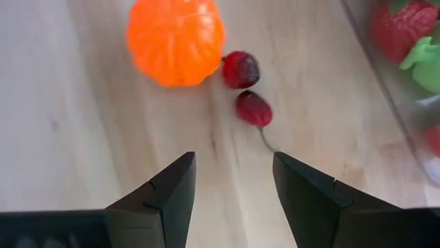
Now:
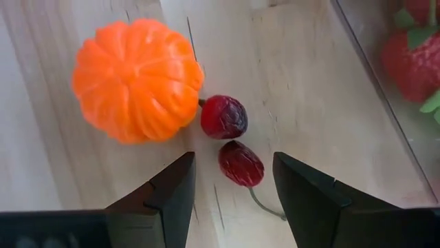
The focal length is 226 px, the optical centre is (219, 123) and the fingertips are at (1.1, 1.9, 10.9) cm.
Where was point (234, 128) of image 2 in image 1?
[248, 77]
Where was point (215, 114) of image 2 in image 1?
[234, 65]
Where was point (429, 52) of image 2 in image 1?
[406, 17]
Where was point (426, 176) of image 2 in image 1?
[406, 129]
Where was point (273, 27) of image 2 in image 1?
out of view
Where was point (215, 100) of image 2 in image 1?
[234, 55]
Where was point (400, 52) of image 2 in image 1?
[384, 18]
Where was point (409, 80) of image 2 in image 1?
[391, 42]
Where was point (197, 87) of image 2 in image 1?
[221, 42]
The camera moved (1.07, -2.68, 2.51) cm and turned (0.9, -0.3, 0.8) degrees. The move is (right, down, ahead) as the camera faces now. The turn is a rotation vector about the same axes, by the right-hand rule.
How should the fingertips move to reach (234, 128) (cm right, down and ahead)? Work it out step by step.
In image 1: (248, 77)
Lens distortion: small
With the camera's turn undone = (248, 77) rotated by (-0.9, 0.3, -0.8) degrees = (248, 80)
Shift in y = 80 - 128 = -48 px
Pixels from centre = 80 - 123 = -43 px
Depth = (focal length * move down - pixels from centre * move ahead) / shift = (226 * (-2.68) - (-43) * 2.51) / (-48) = (-605.68 - (-107.93)) / (-48) = -497.75 / (-48) = 10.4 cm
Right of the camera = (x - centre x) * depth / focal length = (234 - 219) * 10.4 / 226 = 0.7 cm
Down from the camera = (y - centre y) * depth / focal length = (128 - 123) * 10.4 / 226 = 0.2 cm
Offset = (right, down, depth) - fingertips = (0.7, 0.2, 10.4) - (1.1, 1.9, 10.9) = (-0.4, -1.7, -0.5) cm
Would the fingertips close on that exact spot? maybe
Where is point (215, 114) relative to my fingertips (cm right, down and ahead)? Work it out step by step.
In image 1: (234, 65)
Lens distortion: small
With the camera's turn undone = (234, 65) rotated by (-0.9, 0.3, -0.8) degrees = (234, 69)
Shift in y = 69 - 114 = -45 px
Pixels from centre = 69 - 123 = -54 px
Depth = (focal length * move down - pixels from centre * move ahead) / shift = (226 * (-2.68) - (-54) * 2.51) / (-45) = (-605.68 - (-135.54)) / (-45) = -470.14 / (-45) = 10.4 cm
Right of the camera = (x - centre x) * depth / focal length = (215 - 219) * 10.4 / 226 = -0.2 cm
Down from the camera = (y - centre y) * depth / focal length = (114 - 123) * 10.4 / 226 = -0.4 cm
Offset = (right, down, depth) - fingertips = (-0.2, -0.4, 10.4) - (1.1, 1.9, 10.9) = (-1.3, -2.3, -0.5) cm
Would the fingertips close on that exact spot? no
